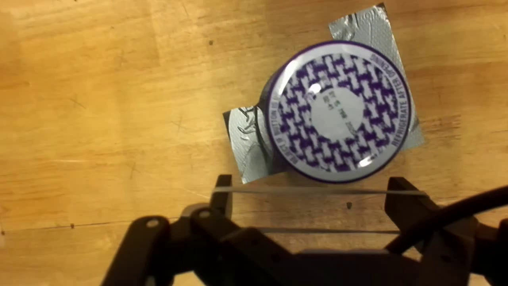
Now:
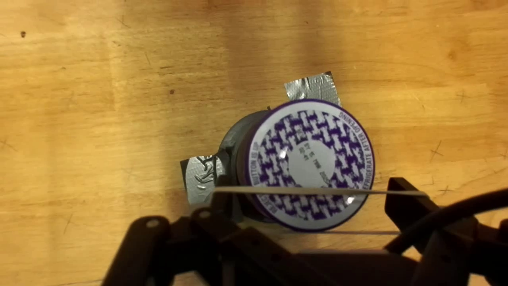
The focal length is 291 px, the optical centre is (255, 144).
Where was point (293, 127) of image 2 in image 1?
[317, 73]
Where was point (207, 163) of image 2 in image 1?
[248, 114]
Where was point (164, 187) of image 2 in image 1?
[210, 138]
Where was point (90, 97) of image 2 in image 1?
[138, 54]
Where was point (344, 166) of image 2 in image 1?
[374, 115]
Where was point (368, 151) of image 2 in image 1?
[403, 99]
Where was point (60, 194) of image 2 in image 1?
[123, 144]
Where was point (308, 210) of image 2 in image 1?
[331, 161]
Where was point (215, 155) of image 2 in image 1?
[256, 106]
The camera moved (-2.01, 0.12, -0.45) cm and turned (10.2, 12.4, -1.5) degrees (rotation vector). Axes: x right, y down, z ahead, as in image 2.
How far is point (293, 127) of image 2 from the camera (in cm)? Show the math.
In image 1: (317, 73)
Lens distortion: small
Without the rotation = (317, 73) rotated by (-10.2, -12.4, 1.5) degrees = (253, 128)
Parallax in x = 253 − 293 = -40 px
Pixels from centre = 253 − 255 = -2 px
Depth = (focal length × move right − pixels from centre × move ahead) ÷ parallax = (291 × (-2.01) − (-2) × (-0.45)) ÷ (-40) = (-584.91 − 0.9) ÷ (-40) = -585.81 ÷ (-40) = 14.6 cm
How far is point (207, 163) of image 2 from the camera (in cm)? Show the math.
In image 1: (248, 114)
Lens distortion: small
Without the rotation = (248, 114) rotated by (-10.2, -12.4, 1.5) degrees = (184, 165)
Parallax in x = 184 − 207 = -23 px
Pixels from centre = 184 − 255 = -71 px
Depth = (focal length × move right − pixels from centre × move ahead) ÷ parallax = (291 × (-2.01) − (-71) × (-0.45)) ÷ (-23) = (-584.91 − 31.95) ÷ (-23) = -616.86 ÷ (-23) = 26.8 cm
